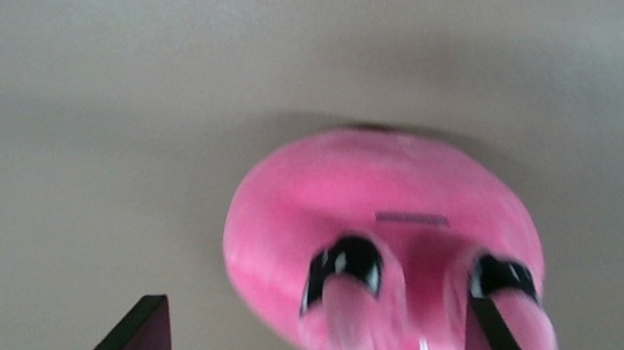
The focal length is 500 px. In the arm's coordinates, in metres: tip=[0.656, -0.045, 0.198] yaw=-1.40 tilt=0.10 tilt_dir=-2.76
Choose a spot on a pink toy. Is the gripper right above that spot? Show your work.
Pink toy: at (384, 261)
Where the gripper would land: (321, 268)
Gap right in the image ≈ 0.026 m
Gap up in the image ≈ 0.002 m
Image right, in the arm's axes = (cos(yaw), sin(yaw)) = (cos(-1.40), sin(-1.40)) = (0.170, -0.985)
Image up, in the arm's axes = (-sin(yaw), cos(yaw)) = (0.985, 0.170)
Move = gap right × image right + gap up × image up = 0.026 × (0.170, -0.985) + 0.002 × (0.985, 0.170) = (0.006, -0.025) m
New position = tip + move = (0.656, -0.045) + (0.006, -0.025) = (0.662, -0.070) m
Length of the move = √(0.006² + (-0.025)²) = 0.026 m
Lined up (within 0.02 m)? 0.026 ≥ 0.02, so no
